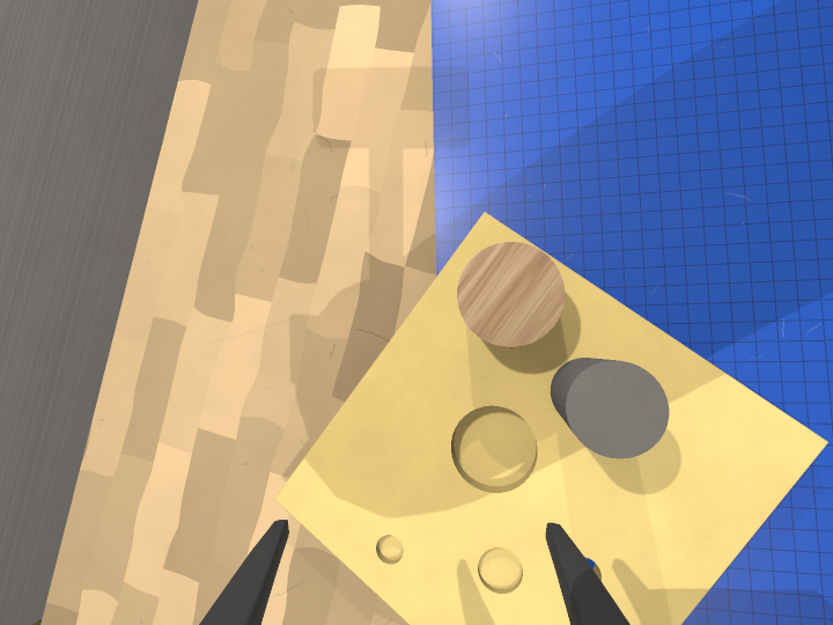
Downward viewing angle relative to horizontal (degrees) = 78
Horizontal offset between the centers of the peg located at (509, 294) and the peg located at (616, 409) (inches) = 2
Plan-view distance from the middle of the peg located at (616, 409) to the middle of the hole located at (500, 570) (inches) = 4
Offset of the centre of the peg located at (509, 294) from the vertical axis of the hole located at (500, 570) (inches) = 5
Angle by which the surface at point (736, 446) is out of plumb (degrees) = 90
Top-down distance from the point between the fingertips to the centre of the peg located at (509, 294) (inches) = 3
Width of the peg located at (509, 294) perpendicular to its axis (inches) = 2
